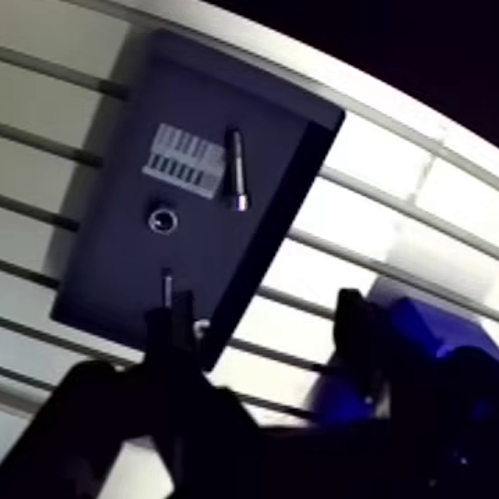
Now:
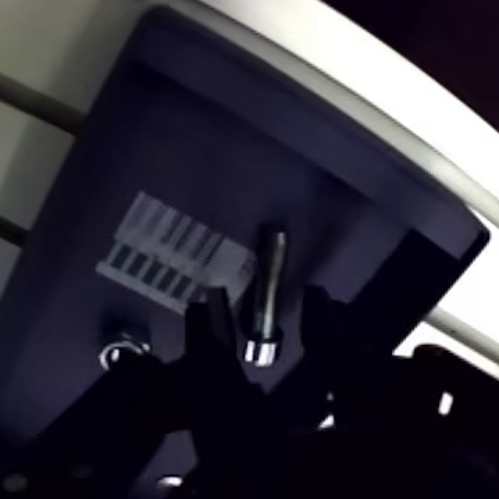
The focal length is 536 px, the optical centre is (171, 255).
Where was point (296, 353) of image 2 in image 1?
[263, 210]
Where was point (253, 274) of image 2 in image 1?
[227, 160]
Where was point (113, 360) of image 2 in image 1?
[157, 224]
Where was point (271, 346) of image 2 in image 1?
[244, 197]
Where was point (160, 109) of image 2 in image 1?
[167, 79]
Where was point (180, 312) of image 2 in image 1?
[192, 190]
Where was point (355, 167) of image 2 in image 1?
[264, 88]
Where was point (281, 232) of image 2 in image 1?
[236, 132]
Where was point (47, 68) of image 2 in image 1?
[109, 66]
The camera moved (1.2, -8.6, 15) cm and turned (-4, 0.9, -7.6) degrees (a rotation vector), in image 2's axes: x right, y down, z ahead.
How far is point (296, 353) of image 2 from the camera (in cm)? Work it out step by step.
Same point in image 1: (263, 210)
Lens distortion: small
Without the rotation = (263, 210) rotated by (4, -0.9, 7.6) degrees = (263, 184)
Shift in y = 184 − 353 = -169 px
Pixels from centre = 184 − 255 = -71 px
Depth = (focal length × move down − pixels from centre × move ahead) ÷ shift = (536 × (-8.6) − (-71) × 15) ÷ (-169) = (-4609.6 − (-1065)) ÷ (-169) = -3544.6 ÷ (-169) = 21.0 cm
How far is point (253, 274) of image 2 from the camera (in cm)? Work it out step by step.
Same point in image 1: (227, 160)
Lens distortion: small
Without the rotation = (227, 160) rotated by (4, -0.9, 7.6) degrees = (234, 129)
Shift in y = 129 − 274 = -145 px
Pixels from centre = 129 − 255 = -126 px
Depth = (focal length × move down − pixels from centre × move ahead) ÷ shift = (536 × (-8.6) − (-126) × 15) ÷ (-145) = (-4609.6 − (-1890)) ÷ (-145) = -2719.6 ÷ (-145) = 18.8 cm
